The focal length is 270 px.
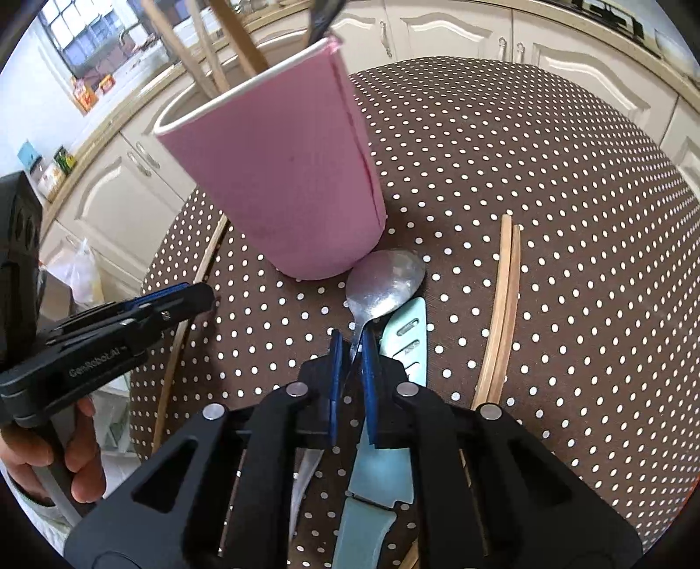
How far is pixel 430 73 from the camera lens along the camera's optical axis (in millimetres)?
226

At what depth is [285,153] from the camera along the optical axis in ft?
0.263

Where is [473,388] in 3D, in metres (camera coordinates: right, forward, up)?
(0.052, 0.101, -0.051)

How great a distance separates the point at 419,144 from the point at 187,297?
0.600ft

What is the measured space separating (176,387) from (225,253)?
0.324 feet

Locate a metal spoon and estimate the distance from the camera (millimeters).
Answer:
(385, 280), 128 millimeters

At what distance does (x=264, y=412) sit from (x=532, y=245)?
144 mm

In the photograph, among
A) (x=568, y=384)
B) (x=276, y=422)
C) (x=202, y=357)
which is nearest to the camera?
(x=276, y=422)

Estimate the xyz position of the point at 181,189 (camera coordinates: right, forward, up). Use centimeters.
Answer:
(-61.8, 80.2, 29.2)

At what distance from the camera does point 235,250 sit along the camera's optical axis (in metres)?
0.171

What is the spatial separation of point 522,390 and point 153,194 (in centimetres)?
105.0

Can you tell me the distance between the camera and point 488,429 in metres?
0.055

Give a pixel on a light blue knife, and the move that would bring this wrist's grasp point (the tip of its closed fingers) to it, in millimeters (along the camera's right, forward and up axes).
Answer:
[407,342], offset (24, -12, 4)

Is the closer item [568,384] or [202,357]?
[568,384]

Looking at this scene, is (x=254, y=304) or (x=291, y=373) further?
(x=254, y=304)

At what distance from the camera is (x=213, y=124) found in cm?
6.4

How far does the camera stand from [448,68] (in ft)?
0.743

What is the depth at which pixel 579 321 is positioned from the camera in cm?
9.7

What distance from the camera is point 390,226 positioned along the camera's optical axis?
149 mm
